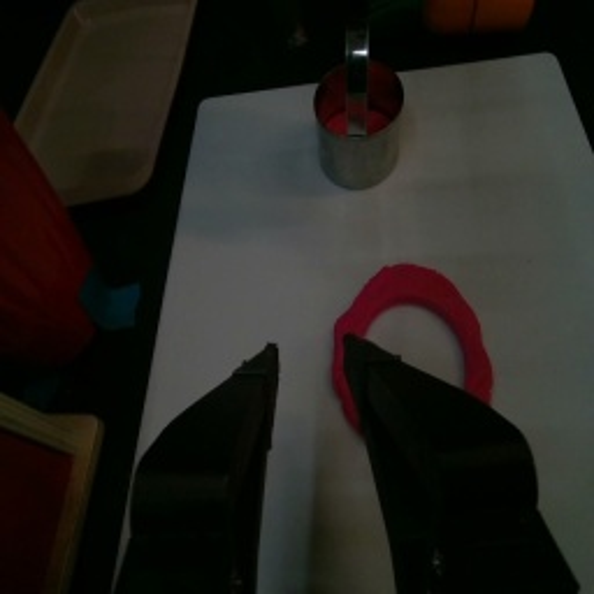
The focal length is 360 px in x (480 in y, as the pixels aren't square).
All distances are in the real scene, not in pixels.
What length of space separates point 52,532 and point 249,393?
143mm

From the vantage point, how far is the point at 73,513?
0.178 meters

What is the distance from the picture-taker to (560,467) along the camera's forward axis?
0.162 metres

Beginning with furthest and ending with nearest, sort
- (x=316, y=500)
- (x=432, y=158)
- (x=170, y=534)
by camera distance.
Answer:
(x=432, y=158) → (x=316, y=500) → (x=170, y=534)

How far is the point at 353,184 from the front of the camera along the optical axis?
0.759ft

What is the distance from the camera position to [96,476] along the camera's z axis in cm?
19.0

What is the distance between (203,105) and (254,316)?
15.5cm

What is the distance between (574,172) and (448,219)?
8.1 centimetres

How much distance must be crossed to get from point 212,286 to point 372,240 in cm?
9.9

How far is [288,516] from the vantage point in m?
0.168

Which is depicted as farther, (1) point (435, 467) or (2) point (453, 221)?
(2) point (453, 221)

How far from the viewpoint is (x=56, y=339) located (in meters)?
0.209

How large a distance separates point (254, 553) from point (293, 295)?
12.4cm

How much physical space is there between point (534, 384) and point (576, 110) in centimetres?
15.6

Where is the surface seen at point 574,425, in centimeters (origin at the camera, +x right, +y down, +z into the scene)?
(12.9, 4.5, 16.7)

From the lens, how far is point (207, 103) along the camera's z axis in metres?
0.289

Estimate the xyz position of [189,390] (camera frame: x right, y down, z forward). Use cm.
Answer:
(-5.9, 3.8, 19.8)

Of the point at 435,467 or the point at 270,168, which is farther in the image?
the point at 270,168

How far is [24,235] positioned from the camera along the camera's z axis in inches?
7.28

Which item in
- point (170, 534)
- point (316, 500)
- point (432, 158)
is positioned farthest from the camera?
point (432, 158)

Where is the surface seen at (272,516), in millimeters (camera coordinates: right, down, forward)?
(-11, 77, 169)

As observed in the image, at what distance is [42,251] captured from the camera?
19.3 centimetres

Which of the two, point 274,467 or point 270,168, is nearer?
point 274,467
